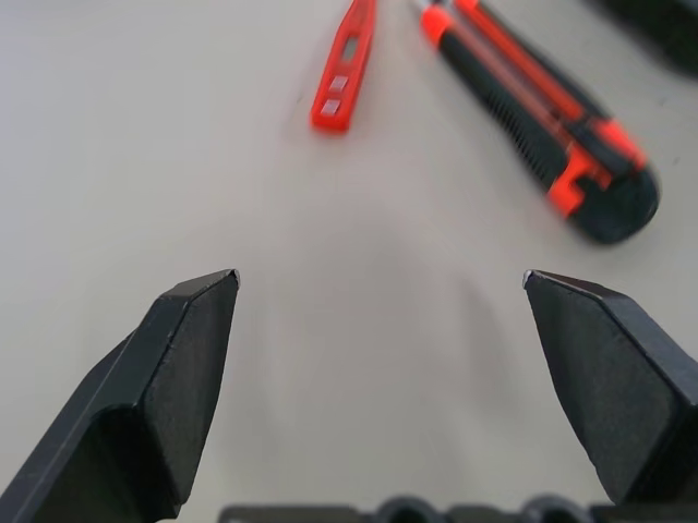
Pixel [287, 391] has a depth from the camera of one hundred forty-one millimetres.
In camera coordinates, pixel [155, 386] has a depth of sixty-one millimetres.
The depth at pixel [461, 420] is one hundred thirty-nine millimetres.
The estimated depth of pixel [157, 463] from the camera is sixty-three millimetres.
The distance from the camera to pixel [183, 452] is sixty-eight millimetres.
